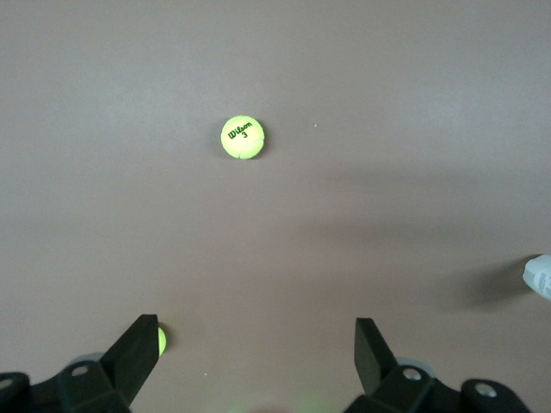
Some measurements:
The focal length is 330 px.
[request] Width across the ball near <242, 137>, please. No need to be exact.
[reply] 67 mm
[request] Report the depth value at the ball near <242, 137>. No need to be exact.
[reply] 511 mm
